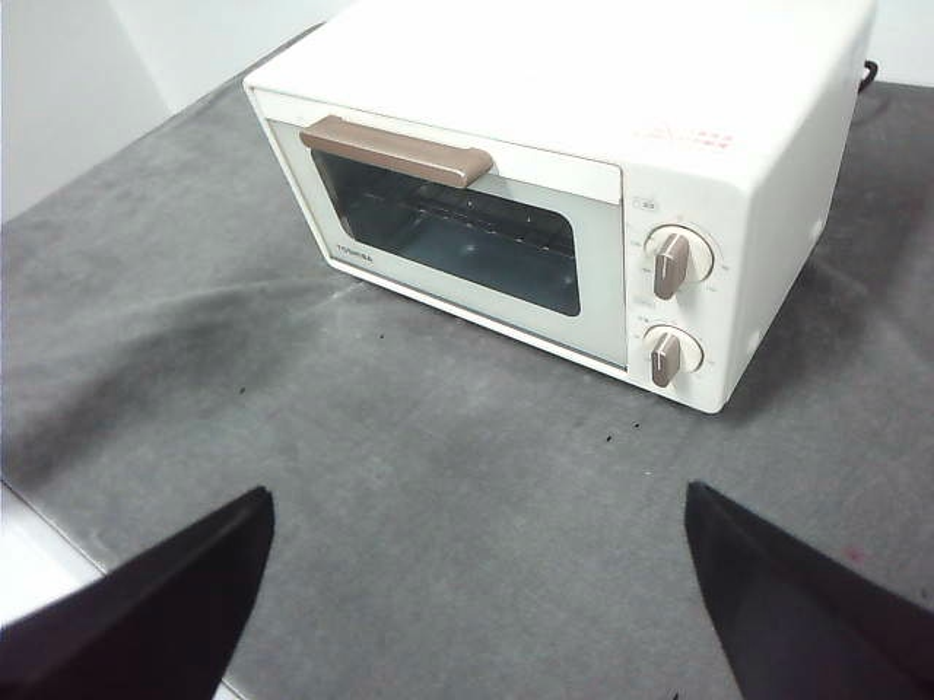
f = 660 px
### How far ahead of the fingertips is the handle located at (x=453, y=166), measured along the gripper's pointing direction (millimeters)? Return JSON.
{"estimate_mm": 284}

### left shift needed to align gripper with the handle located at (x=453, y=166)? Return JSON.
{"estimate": true}

